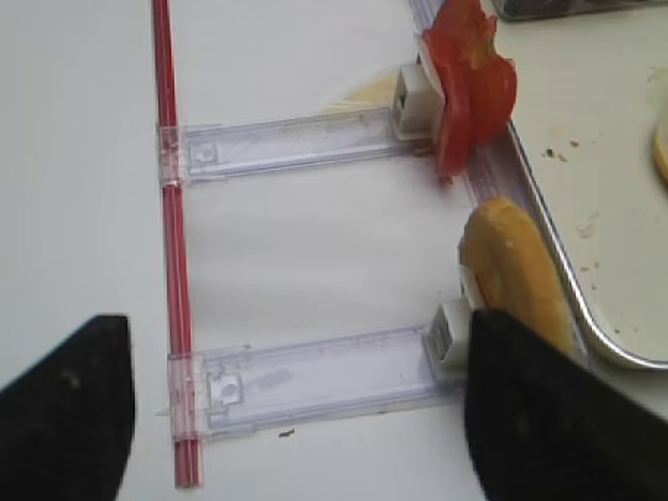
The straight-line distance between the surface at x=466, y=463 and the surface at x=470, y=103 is 17 cm.
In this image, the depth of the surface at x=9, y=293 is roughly 36 cm.
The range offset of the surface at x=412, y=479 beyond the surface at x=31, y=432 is 24 cm.
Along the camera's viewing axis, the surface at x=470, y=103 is 36 cm out.
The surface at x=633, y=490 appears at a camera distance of 7 cm.
